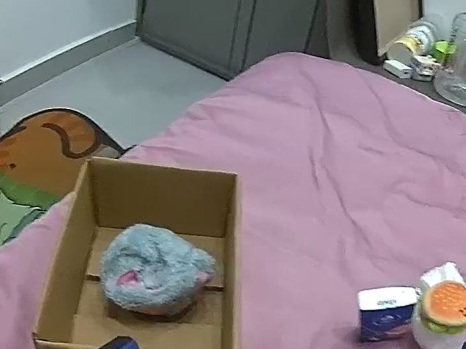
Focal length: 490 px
Suppose the fluffy blue-grey plush at (156, 275) is to be moved into the blue-white tissue pack's column of the photo. Is the needed shift toward the left?
[A] yes [B] no
[B] no
Rotate the picture so its left edge becomes the top. Is the blue-white tissue pack now above or below the fluffy blue-grey plush at (156, 275)?
[A] above [B] below
[B] below
If a marble started at the cardboard box at (62, 284) and rolled straight toward the right edge of the photo, would it cross the photo's centre line?
[A] yes [B] no
[A] yes
